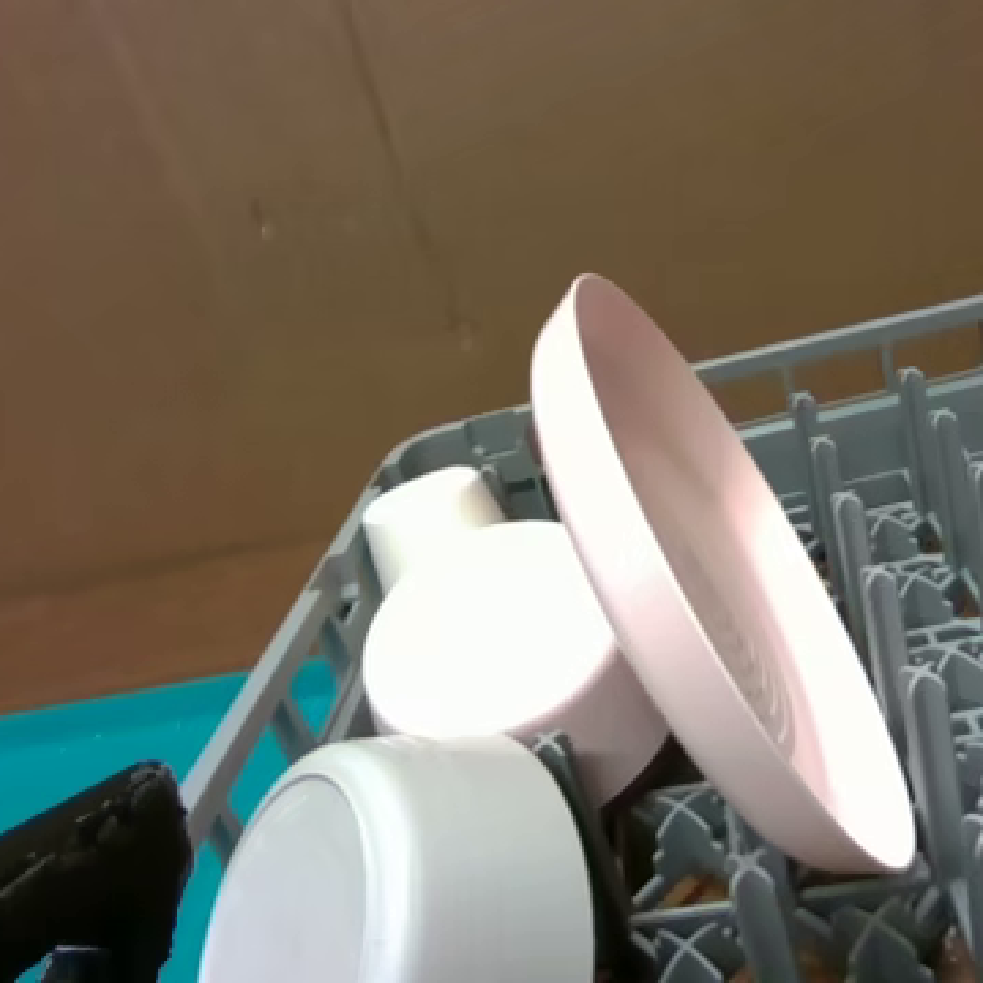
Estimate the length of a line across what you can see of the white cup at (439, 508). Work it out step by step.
Actual size ≈ 5.6 cm
Edge pixels: (372, 550), (482, 482)
Size in the image = √((482 - 372)² + (550 - 482)²) = 129 px
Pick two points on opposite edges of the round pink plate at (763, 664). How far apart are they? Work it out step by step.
Actual size ≈ 14.9 cm
Edge pixels: (563, 300), (848, 869)
Size in the image = √((848 - 563)² + (869 - 300)²) = 636 px
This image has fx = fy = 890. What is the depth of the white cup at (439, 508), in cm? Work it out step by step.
Depth = focal length · actual size / size in the image = 890 · 5.6 / 129 = 38.6 cm
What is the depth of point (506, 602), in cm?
31.0
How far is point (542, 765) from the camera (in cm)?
23.9
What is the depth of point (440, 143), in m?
0.547
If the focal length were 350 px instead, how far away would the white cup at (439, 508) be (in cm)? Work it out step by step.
Depth = focal length · actual size / size in the image = 350 · 5.6 / 129 = 15.2 cm
